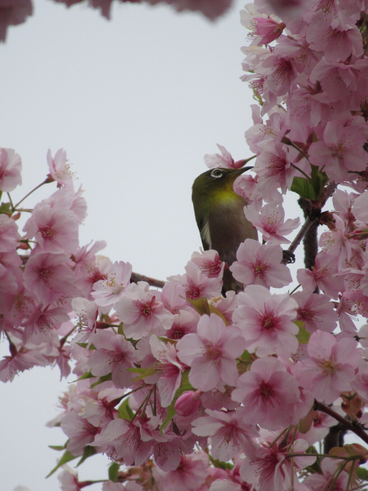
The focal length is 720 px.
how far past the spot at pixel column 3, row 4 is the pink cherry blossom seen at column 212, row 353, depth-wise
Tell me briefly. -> That's about 12.0 cm.
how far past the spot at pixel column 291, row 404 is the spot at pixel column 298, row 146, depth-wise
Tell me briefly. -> That's about 7.3 cm.
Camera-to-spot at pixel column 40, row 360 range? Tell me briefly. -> I'd say 59.6 cm.
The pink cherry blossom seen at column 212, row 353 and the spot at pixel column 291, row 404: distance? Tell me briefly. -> Estimated: 5.9 cm.
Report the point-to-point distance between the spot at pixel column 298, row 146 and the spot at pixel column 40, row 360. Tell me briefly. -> Best guess: 27.5 cm.
